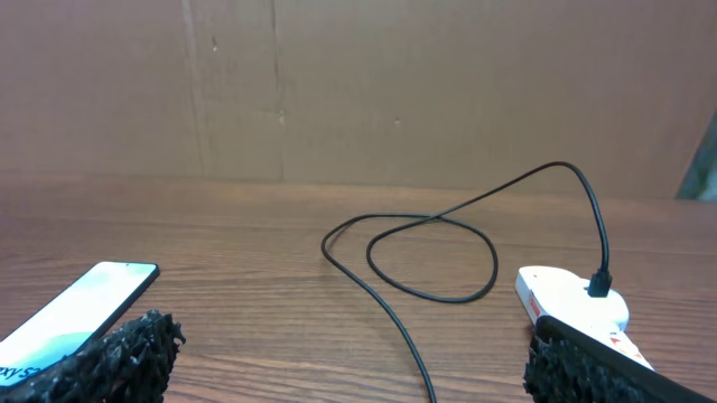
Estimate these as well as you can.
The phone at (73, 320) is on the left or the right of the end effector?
left
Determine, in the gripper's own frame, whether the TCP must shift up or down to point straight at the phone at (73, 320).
down
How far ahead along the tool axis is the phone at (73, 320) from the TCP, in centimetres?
around 18.3 centimetres
